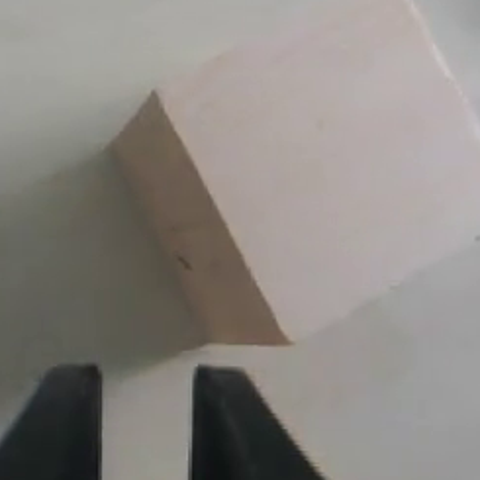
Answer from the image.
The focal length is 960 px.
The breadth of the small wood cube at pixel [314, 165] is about 9.9cm.
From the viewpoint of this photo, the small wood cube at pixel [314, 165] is 25.8cm away.
